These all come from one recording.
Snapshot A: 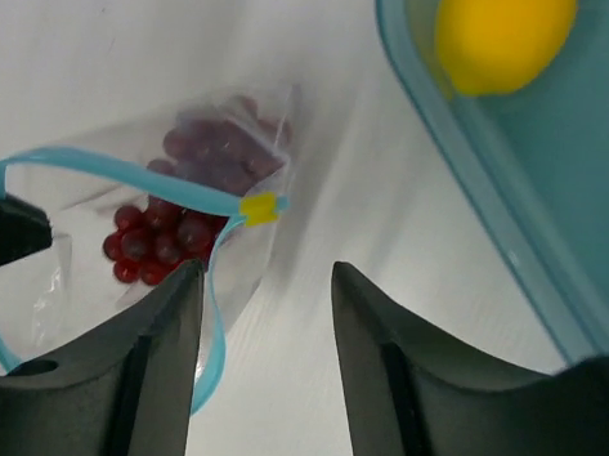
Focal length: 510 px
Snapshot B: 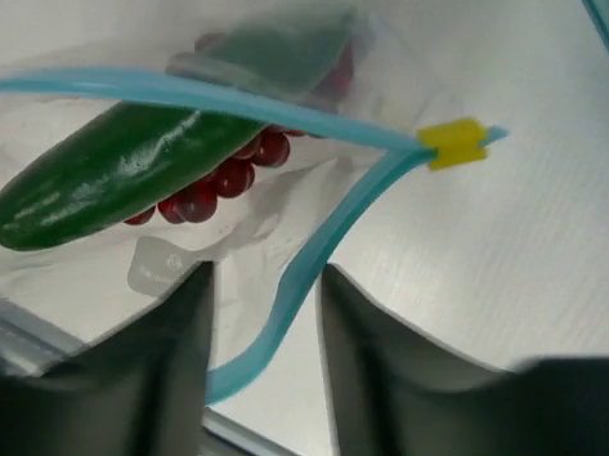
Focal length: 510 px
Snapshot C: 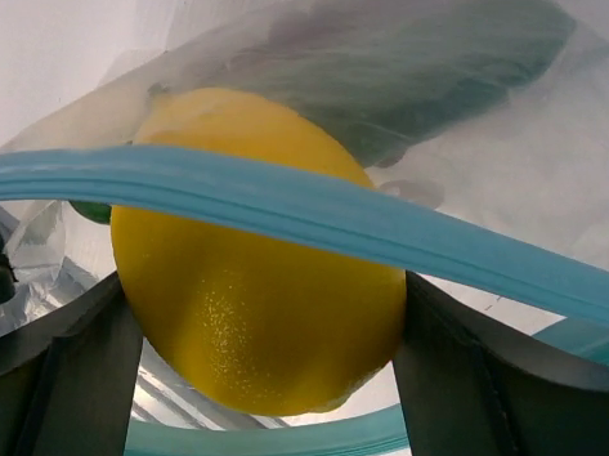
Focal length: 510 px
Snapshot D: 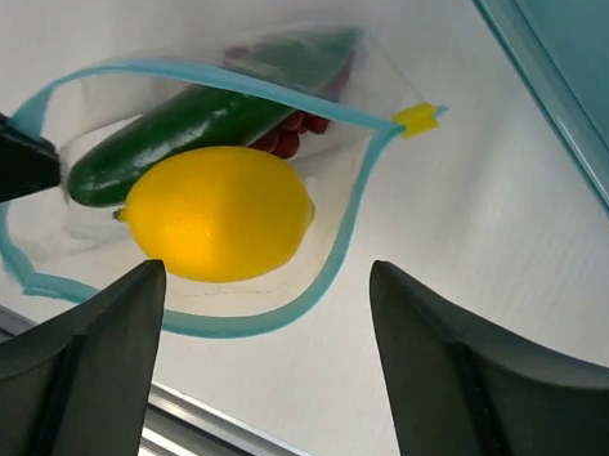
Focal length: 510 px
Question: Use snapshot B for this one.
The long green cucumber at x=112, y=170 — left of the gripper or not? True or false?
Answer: True.

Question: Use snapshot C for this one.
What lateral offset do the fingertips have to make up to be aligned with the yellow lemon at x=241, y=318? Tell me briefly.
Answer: About 5 millimeters left, I think.

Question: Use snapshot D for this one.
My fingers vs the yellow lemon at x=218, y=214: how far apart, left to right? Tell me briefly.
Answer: I'd say 20 millimeters left.

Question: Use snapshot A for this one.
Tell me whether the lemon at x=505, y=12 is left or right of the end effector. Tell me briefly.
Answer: Going by the photo, right.

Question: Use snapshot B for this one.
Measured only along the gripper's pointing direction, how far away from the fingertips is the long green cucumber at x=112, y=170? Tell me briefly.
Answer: Roughly 29 millimeters.

